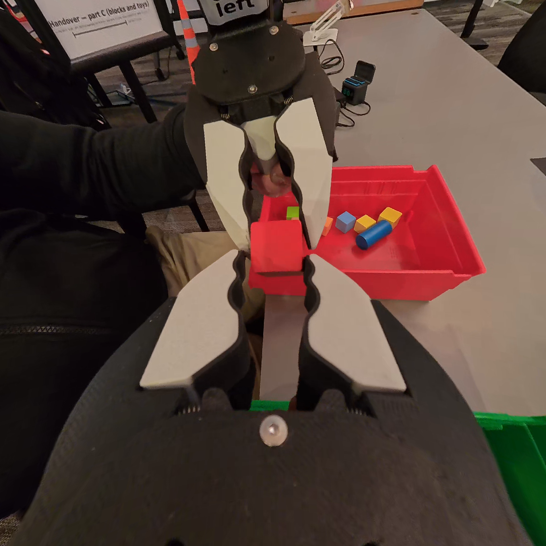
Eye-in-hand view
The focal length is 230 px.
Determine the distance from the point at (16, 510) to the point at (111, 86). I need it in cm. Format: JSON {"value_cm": 428.2}
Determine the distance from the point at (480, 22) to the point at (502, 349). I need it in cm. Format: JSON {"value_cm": 494.3}
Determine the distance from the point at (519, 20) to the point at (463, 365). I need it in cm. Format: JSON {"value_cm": 506.4}
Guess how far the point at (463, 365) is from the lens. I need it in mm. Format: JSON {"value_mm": 308}
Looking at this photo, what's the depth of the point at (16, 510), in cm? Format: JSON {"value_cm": 21.3}
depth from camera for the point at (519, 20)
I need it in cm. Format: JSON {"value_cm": 288.4}
